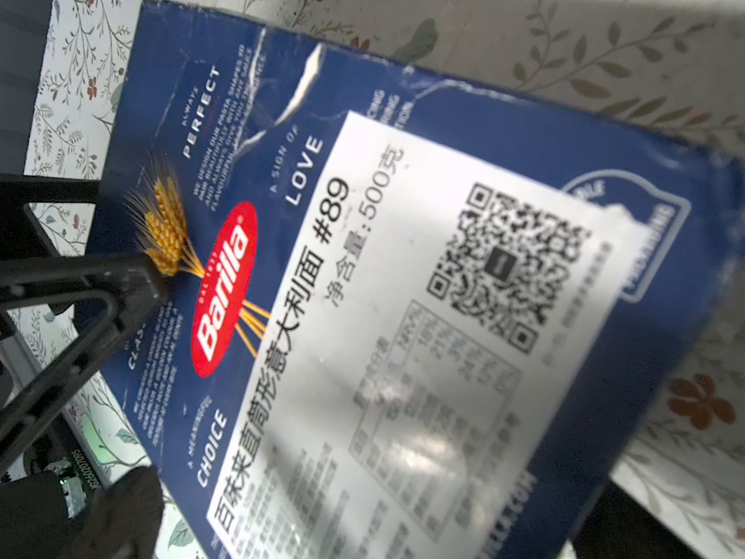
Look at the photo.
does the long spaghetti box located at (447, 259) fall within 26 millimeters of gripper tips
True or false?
false
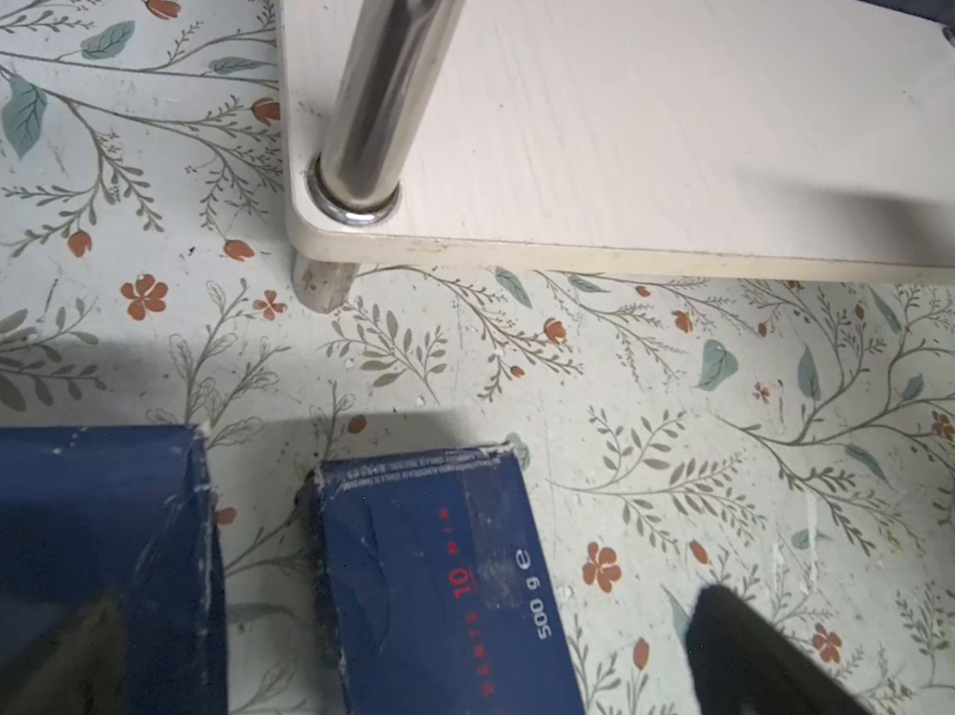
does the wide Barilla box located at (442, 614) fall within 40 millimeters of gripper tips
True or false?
false
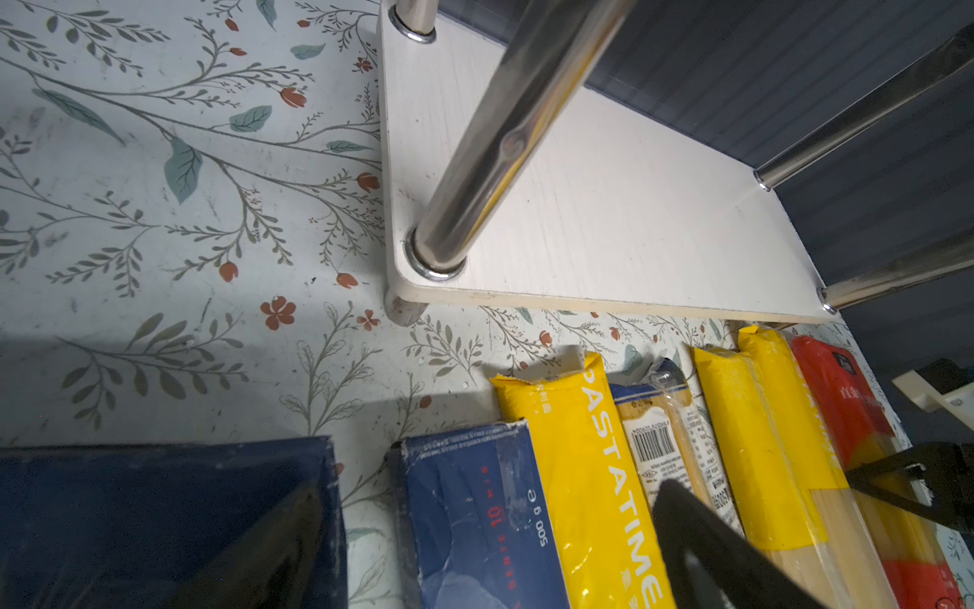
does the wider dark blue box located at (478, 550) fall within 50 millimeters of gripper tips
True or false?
false
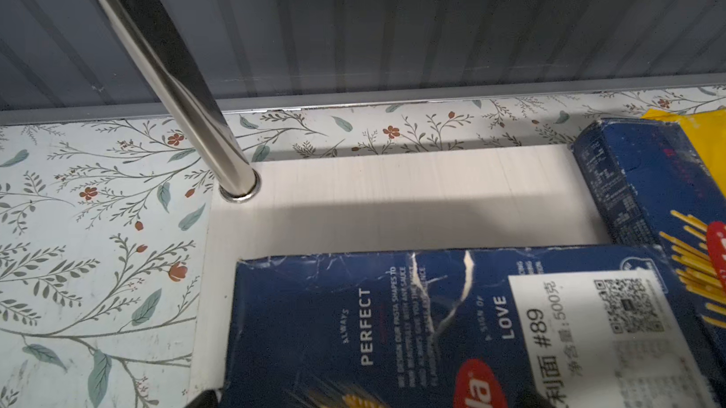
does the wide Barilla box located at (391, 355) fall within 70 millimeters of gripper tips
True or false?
true
